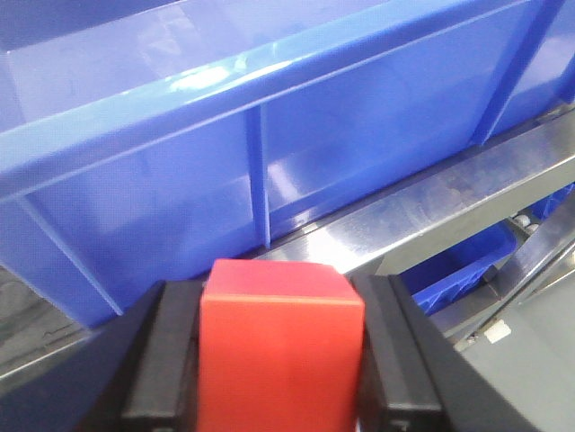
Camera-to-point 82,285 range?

24.5 cm

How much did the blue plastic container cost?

Can't tell from the photo.

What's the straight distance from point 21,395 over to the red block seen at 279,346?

4.9 cm

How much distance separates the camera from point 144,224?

22.9 cm

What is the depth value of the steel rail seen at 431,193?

32.0 cm

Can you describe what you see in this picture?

A red-orange block is between your dark gripper fingers, in front of blue plastic bins and shiny metal rails.

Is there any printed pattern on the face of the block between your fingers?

No, it looks plain, with no printed pattern visible.

